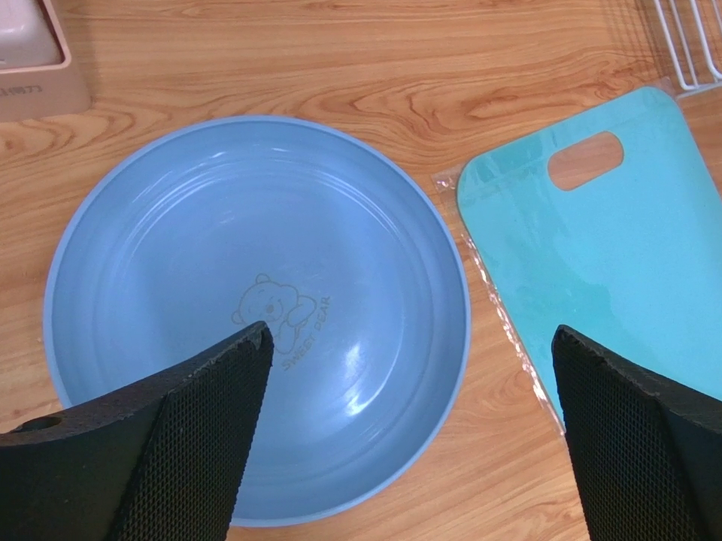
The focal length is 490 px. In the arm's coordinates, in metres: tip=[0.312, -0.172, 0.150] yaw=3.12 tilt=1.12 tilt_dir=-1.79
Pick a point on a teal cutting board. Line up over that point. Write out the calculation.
Teal cutting board: pixel (614, 256)
Where the gripper would land: (324, 353)
Gap right in the picture ≈ 0.223 m
Gap up in the picture ≈ 0.080 m
Picture right, in the arm's axes = (cos(yaw), sin(yaw)) = (cos(3.12), sin(3.12)) = (-1.000, 0.022)
Picture up, in the arm's axes = (-sin(yaw), cos(yaw)) = (-0.022, -1.000)
Move = gap right × picture right + gap up × picture up = 0.223 × (-1.000, 0.022) + 0.080 × (-0.022, -1.000) = (-0.225, -0.075) m
Target = tip + move = (0.312, -0.172) + (-0.225, -0.075) = (0.087, -0.247) m
Length of the move = √((-0.225)² + (-0.075)²) = 0.237 m
Lined up to begin with (within 0.02 m)? 0.237 ≥ 0.02, so no
